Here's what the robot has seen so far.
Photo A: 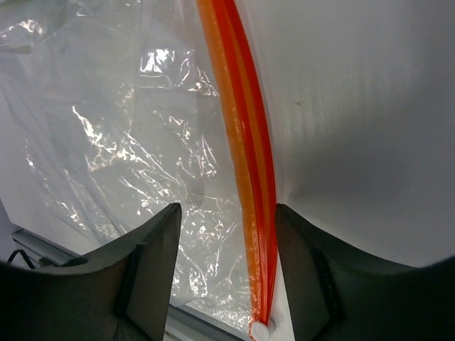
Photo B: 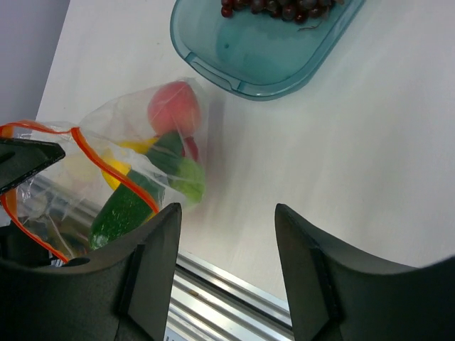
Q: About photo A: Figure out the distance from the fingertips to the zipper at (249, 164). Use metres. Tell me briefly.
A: Around 0.027 metres to the zipper at (249, 164).
